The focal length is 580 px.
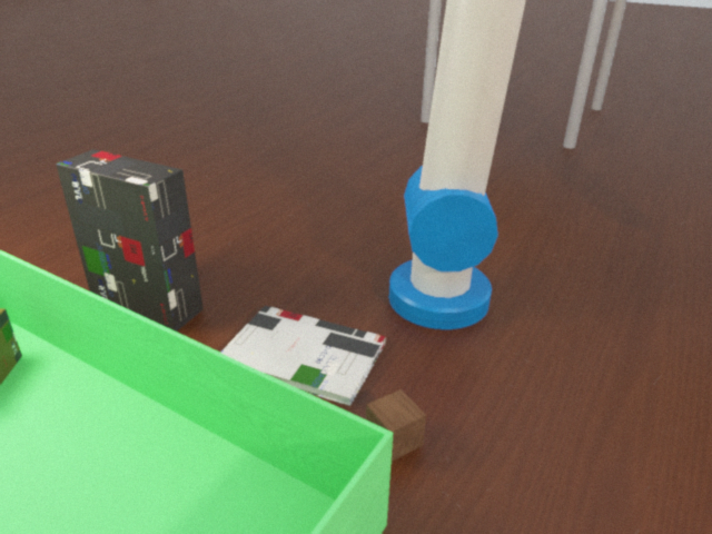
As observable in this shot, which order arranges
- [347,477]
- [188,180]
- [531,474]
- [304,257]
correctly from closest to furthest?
1. [347,477]
2. [531,474]
3. [304,257]
4. [188,180]

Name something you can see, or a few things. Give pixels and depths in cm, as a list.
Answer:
- box [134, 235]: 71.2 cm
- book [307, 353]: 72.0 cm
- cube [398, 422]: 58.2 cm

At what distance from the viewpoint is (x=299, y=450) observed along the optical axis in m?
0.55

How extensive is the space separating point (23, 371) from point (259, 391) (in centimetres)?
34.9

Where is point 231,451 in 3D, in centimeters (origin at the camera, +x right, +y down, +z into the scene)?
(-12.8, 19.0, 59.9)

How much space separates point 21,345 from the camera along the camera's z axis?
29.03 inches

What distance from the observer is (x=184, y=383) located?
0.60 metres

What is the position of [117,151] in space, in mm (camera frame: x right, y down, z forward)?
(-550, -265, 1338)

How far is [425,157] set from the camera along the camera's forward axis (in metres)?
0.73

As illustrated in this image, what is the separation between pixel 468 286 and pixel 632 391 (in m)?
0.24

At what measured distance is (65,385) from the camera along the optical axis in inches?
26.65

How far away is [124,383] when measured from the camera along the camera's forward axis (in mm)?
679

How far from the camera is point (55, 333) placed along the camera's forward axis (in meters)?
0.72

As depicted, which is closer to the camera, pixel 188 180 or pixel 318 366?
pixel 318 366

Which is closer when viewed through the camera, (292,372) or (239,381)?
(239,381)

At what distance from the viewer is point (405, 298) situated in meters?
0.79

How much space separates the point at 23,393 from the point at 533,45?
247.2 cm

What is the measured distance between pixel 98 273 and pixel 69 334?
0.362 ft
